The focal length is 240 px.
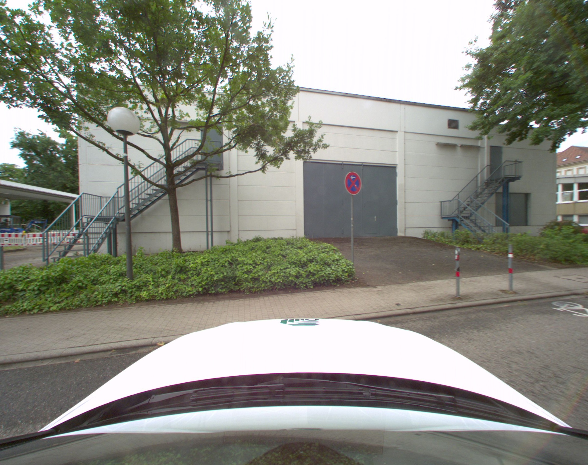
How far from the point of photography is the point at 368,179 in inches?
538

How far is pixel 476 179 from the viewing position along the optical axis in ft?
49.4

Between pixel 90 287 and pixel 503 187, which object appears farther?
pixel 503 187

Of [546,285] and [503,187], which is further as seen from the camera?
[503,187]

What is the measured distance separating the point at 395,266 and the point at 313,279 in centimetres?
312

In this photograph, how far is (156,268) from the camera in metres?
5.89

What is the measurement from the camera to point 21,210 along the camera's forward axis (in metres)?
33.4

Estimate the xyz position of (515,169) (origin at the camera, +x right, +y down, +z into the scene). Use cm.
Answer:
(1500, -419, 1575)

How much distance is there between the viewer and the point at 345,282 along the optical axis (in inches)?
230

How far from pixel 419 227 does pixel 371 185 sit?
4.09 m

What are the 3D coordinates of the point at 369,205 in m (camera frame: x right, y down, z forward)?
(4.40, -1.54, 13.68)

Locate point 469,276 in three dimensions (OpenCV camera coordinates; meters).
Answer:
(4.69, 1.16, 6.26)

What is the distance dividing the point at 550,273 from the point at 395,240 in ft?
19.2

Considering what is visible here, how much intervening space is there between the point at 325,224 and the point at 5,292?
11301mm

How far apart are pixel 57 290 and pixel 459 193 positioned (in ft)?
61.9

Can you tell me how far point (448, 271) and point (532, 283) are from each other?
67.9 inches

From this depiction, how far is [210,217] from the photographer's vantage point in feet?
36.6

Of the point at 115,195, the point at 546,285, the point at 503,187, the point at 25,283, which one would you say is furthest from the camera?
the point at 503,187

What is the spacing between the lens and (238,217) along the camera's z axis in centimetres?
1206

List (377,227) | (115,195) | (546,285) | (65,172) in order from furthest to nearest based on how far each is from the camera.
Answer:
(65,172) > (377,227) > (115,195) > (546,285)

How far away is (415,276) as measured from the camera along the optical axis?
20.8 feet

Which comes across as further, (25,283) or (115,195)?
(115,195)

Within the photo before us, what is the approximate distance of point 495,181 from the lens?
15382 millimetres
